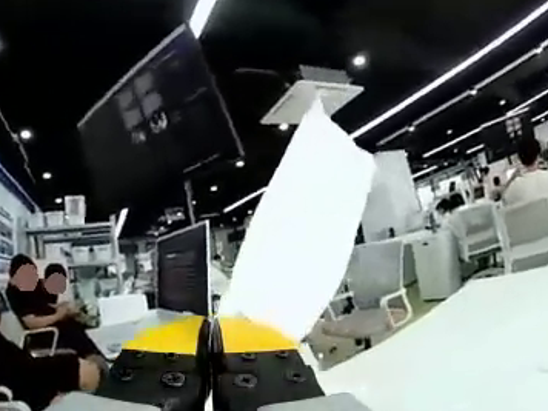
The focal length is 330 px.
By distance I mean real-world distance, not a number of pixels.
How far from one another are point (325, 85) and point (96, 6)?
2255mm

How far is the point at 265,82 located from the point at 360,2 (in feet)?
4.693

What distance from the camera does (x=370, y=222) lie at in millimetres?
6123

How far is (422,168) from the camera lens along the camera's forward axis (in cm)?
615.3

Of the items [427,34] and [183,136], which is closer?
[183,136]

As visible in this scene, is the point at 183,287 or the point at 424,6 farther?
the point at 424,6

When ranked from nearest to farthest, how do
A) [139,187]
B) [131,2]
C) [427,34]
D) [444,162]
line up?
[139,187] < [131,2] < [427,34] < [444,162]

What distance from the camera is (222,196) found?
543.5cm

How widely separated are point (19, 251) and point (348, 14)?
4.910 m

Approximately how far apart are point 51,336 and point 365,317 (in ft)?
7.547

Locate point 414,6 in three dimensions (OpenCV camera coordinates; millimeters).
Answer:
(1501, -1857, 2546)

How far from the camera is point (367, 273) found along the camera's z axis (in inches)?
100.01

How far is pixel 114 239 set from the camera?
416.9 cm

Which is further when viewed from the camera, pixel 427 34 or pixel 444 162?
pixel 444 162

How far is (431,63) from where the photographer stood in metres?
3.599

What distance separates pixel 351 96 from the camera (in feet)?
11.158

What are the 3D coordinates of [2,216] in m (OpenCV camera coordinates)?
(-3.187, 0.222, 2.865)

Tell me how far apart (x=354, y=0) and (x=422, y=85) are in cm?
203.1

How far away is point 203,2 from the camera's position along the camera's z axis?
169.3 centimetres

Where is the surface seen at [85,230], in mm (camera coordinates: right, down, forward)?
(-2754, 422, 4208)

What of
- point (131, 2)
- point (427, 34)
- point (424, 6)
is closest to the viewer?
point (131, 2)

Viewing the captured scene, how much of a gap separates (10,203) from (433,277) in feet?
17.309

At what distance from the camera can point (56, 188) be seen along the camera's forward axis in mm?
4720
